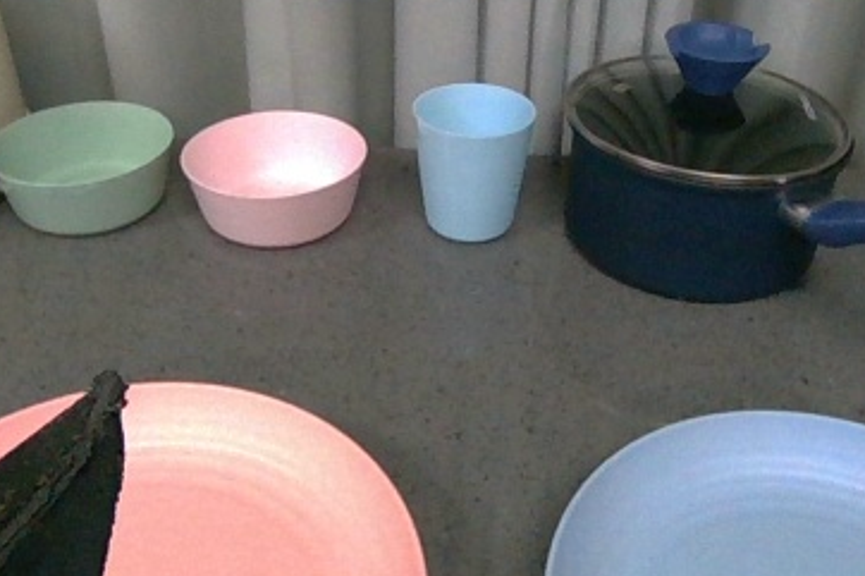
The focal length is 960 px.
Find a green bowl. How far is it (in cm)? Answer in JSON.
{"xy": [101, 182], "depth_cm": 57.6}
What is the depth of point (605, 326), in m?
0.531
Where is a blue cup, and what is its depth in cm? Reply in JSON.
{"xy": [467, 168], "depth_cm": 56.5}
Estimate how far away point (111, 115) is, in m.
0.659
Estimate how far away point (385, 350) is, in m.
0.508
